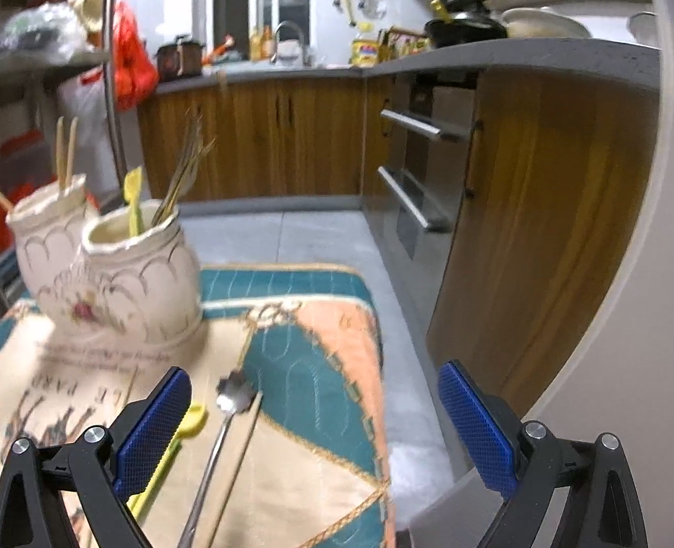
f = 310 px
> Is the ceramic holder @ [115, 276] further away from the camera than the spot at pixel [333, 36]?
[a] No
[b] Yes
a
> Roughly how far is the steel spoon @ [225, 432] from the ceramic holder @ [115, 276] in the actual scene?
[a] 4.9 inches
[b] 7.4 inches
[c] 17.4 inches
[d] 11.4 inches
a
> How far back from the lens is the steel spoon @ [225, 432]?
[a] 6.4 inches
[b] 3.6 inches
a
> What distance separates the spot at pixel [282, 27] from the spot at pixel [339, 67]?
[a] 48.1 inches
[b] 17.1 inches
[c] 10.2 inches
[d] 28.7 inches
d
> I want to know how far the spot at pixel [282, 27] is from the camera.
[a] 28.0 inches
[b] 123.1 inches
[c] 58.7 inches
c
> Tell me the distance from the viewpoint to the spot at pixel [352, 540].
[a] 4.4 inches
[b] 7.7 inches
a
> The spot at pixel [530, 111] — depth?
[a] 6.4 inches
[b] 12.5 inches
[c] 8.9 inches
b
